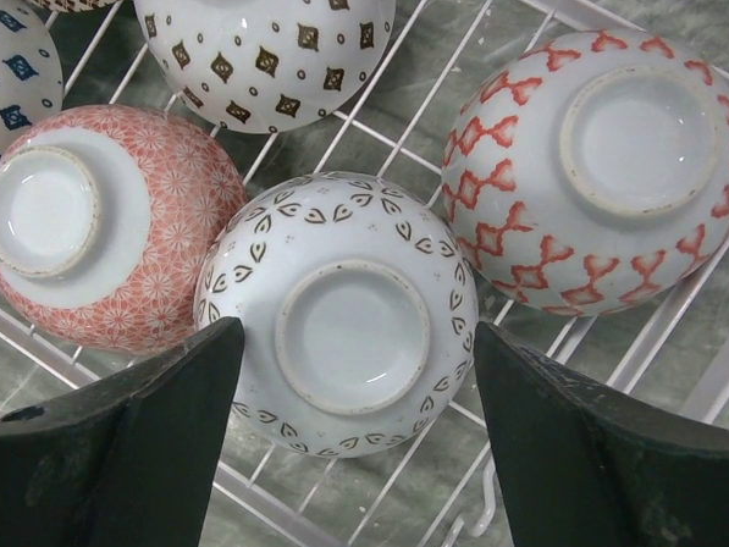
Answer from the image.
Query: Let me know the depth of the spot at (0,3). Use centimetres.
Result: I'd estimate 21.3 centimetres.
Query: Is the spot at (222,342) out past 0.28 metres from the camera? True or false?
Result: False
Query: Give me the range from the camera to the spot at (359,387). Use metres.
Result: Close to 0.148 metres.
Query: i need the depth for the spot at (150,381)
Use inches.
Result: Approximately 3.7 inches.
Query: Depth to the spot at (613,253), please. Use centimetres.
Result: I'd estimate 16.0 centimetres.
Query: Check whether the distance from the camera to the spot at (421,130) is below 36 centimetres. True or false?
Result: True
